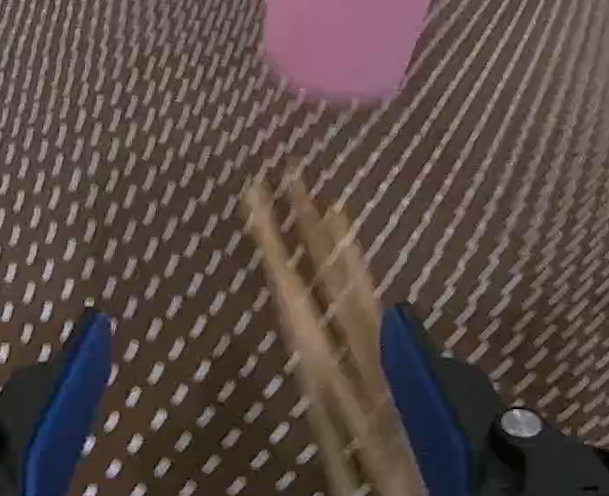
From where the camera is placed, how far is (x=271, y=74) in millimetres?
272

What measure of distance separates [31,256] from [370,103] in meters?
0.177

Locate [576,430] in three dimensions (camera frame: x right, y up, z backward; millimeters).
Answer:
(114, -78, -199)

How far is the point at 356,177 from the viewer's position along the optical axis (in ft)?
0.807

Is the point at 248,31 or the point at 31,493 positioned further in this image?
the point at 248,31

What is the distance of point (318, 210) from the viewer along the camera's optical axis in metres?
0.233

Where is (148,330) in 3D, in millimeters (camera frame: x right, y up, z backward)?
(-57, -32, -197)

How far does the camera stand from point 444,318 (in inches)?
8.57

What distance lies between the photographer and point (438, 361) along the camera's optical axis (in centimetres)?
9.7

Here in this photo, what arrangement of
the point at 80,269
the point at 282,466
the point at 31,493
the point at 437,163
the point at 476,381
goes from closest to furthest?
the point at 31,493
the point at 476,381
the point at 282,466
the point at 80,269
the point at 437,163

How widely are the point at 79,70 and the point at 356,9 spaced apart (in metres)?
0.146

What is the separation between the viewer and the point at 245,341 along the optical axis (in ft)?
0.660

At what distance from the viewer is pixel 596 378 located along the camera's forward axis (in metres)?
0.213

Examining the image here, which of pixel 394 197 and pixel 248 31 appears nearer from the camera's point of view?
pixel 394 197

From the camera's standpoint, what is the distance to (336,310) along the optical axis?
20.9 cm

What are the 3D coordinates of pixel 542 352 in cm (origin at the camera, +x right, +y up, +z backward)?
(10.1, -4.6, -21.5)

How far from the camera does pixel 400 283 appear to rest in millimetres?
223

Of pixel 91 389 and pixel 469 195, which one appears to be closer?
pixel 91 389

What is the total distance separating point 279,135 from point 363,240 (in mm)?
65

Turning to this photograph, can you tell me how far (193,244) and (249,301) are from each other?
0.033 metres

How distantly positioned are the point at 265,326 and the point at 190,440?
0.169 feet

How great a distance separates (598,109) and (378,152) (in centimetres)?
16.6

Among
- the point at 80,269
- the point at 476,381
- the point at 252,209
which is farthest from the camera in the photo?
the point at 252,209
